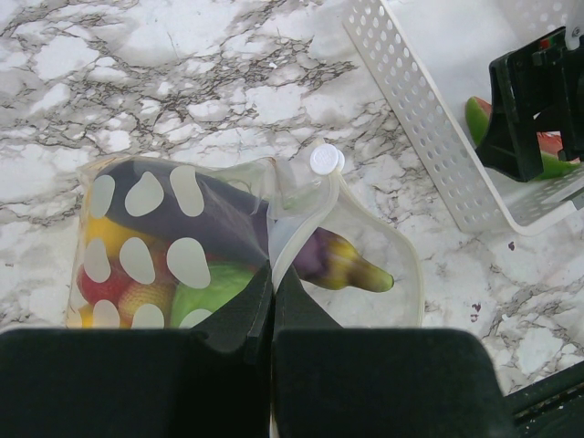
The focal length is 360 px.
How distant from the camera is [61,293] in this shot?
1.026 ft

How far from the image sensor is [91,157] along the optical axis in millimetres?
332

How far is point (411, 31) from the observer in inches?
15.70

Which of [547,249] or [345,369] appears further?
[547,249]

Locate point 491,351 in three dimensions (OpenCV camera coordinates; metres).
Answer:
(0.202, 0.132, 0.365)

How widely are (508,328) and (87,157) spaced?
0.45 m

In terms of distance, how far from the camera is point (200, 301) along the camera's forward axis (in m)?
0.20

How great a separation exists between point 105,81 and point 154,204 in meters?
0.22

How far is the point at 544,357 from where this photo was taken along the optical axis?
1.223 ft

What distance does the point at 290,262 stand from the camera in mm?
134

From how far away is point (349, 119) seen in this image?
1.234ft

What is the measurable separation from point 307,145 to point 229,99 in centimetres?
9.2

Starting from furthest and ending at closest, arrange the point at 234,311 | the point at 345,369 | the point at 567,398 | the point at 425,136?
1. the point at 567,398
2. the point at 425,136
3. the point at 234,311
4. the point at 345,369

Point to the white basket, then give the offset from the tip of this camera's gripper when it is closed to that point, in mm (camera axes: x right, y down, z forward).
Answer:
(429, 137), offset (137, -102, 196)

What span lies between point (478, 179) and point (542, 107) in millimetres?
69

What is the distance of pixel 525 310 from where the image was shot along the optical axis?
37.7 cm

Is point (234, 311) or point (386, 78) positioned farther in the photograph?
point (386, 78)

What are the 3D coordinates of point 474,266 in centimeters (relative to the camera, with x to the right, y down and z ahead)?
(18.9, 4.6, 37.5)
